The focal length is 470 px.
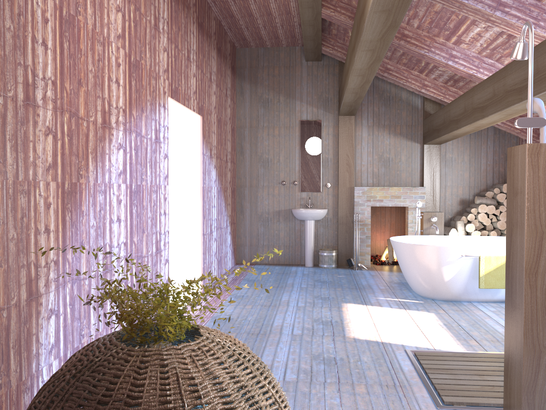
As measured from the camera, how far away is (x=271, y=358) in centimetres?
350

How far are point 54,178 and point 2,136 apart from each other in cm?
47

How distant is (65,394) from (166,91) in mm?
3526

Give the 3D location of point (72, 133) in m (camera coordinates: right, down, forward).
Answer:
(-1.20, -0.43, 2.82)

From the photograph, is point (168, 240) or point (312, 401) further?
point (168, 240)

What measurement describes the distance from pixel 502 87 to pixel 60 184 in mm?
3865

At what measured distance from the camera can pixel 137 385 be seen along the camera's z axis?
1.34 meters

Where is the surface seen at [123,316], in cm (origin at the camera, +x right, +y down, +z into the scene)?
(-46, 34, 145)

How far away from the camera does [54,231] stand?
104 inches

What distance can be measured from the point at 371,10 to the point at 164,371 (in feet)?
9.07

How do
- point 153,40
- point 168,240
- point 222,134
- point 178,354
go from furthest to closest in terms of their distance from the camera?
point 222,134 > point 168,240 > point 153,40 > point 178,354

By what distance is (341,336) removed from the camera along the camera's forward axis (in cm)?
404

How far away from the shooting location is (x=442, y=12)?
4843mm

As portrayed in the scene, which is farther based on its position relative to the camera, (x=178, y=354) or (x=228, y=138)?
(x=228, y=138)

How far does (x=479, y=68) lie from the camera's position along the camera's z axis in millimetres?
5444

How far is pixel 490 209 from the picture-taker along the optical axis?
7.17 m

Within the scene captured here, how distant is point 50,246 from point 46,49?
1066mm

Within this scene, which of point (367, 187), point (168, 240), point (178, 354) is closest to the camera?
point (178, 354)

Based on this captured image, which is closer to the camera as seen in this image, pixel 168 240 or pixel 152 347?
pixel 152 347

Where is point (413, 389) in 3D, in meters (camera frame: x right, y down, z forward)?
(0.88, 1.15, 2.95)

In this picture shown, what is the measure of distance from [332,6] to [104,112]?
11.4ft

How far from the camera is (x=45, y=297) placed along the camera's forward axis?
2.55 metres

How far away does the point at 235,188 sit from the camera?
313 inches
